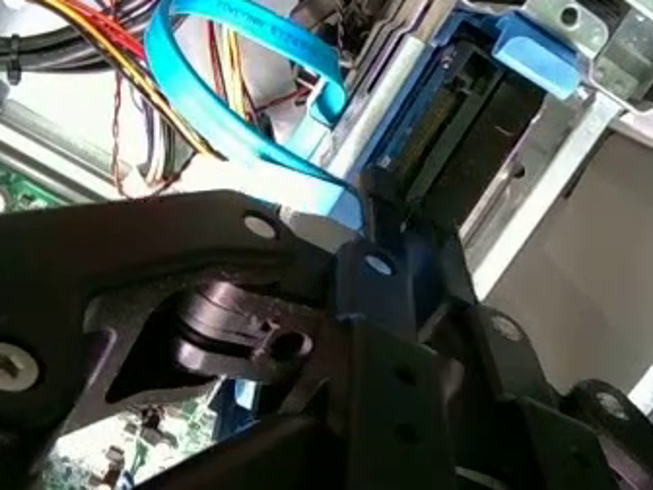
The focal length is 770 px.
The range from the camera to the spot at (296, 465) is 83 millimetres.
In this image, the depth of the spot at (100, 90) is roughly 302 millimetres.
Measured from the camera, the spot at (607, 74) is 159 millimetres away.
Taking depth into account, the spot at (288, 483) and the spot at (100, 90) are 252 millimetres apart.
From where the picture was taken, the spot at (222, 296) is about 107 millimetres away.
